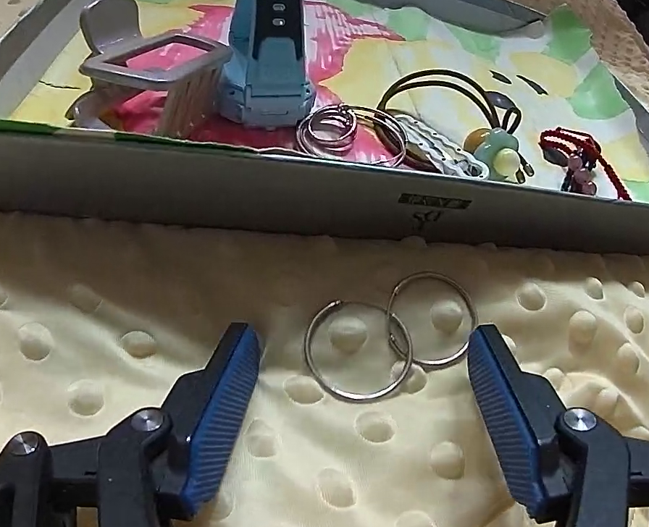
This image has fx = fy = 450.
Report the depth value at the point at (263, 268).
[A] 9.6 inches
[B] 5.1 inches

[B] 5.1 inches

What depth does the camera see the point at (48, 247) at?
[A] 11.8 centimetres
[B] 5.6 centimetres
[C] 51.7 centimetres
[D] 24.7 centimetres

[A] 11.8 centimetres

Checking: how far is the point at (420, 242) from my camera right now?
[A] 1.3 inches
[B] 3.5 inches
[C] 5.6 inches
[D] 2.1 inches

[C] 5.6 inches

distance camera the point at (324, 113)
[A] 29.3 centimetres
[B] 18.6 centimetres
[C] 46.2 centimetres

[B] 18.6 centimetres

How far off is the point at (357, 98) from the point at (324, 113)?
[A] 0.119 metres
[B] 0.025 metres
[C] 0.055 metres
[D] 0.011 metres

[B] 0.025 metres

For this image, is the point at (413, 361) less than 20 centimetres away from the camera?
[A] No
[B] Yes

[B] Yes

